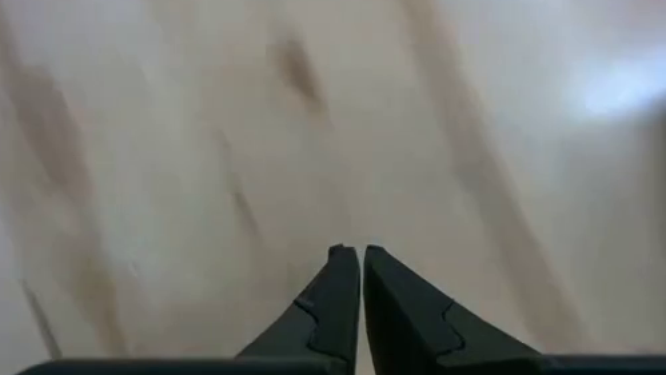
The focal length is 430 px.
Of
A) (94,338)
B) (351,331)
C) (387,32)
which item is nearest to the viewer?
(351,331)

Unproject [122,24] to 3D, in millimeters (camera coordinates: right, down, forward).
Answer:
(-59, -46, 122)

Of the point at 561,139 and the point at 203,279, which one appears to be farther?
the point at 561,139

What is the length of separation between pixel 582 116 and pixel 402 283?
0.330 feet

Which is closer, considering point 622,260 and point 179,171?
point 179,171

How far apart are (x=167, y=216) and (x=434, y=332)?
8.1 cm

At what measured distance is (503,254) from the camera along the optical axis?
133mm

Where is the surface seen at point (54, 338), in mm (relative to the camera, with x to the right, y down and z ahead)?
(-71, 39, 108)

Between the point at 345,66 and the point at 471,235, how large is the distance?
0.064m

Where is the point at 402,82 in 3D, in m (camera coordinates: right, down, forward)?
(0.021, -0.032, 0.134)

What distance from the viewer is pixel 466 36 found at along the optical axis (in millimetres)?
140

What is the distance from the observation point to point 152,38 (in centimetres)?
12.3

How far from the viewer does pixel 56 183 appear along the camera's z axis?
11.3 centimetres

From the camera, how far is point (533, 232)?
0.135m

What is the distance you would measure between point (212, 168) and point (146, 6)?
0.166 feet

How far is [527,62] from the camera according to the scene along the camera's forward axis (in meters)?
0.143

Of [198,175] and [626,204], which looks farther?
[626,204]

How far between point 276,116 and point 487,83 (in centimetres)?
6.8

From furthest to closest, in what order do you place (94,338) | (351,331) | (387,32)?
(387,32) → (94,338) → (351,331)

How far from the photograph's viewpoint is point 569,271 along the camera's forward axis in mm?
136

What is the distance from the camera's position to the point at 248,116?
12.5 centimetres

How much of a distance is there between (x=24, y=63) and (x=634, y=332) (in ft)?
0.648

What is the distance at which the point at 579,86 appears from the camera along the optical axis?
145 millimetres
